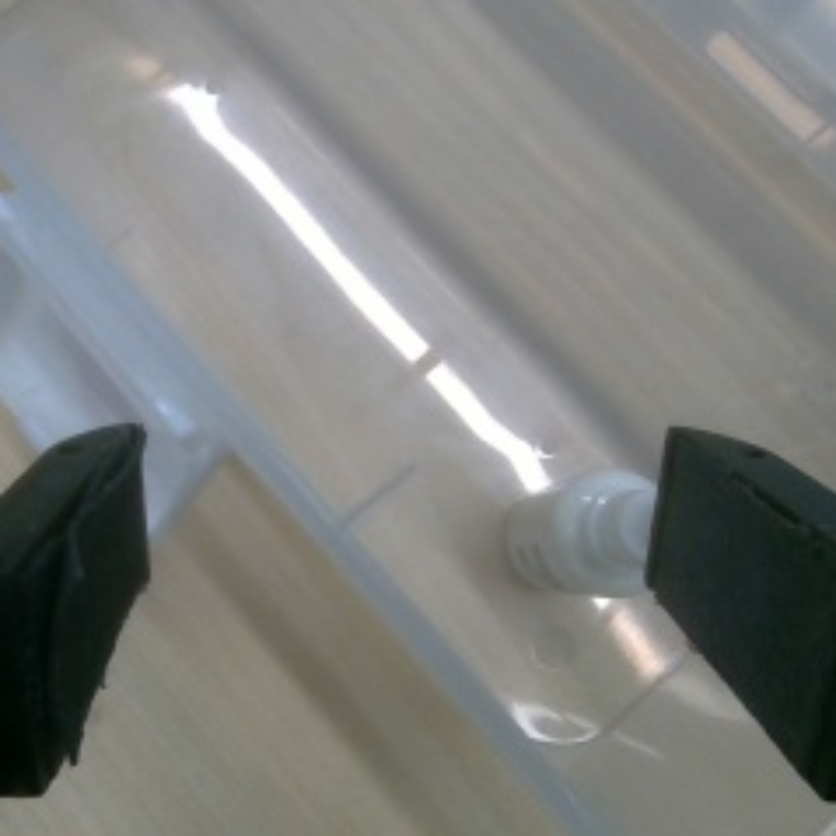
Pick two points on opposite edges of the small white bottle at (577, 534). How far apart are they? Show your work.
Real size ≈ 2.8 cm
Opposite edges: (571, 591), (584, 476)
Size in the image = √((584 - 571)² + (591 - 476)²) = 116 px
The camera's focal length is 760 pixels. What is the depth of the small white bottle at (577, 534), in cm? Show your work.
Depth = focal length · real size / size in the image = 760 · 2.8 / 116 = 18.3 cm
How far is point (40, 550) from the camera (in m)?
0.071
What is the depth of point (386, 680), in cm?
22.2
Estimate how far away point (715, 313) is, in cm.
24.5
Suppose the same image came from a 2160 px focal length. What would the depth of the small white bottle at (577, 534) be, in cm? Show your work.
Depth = focal length · real size / size in the image = 2160 · 2.8 / 116 = 52.1 cm
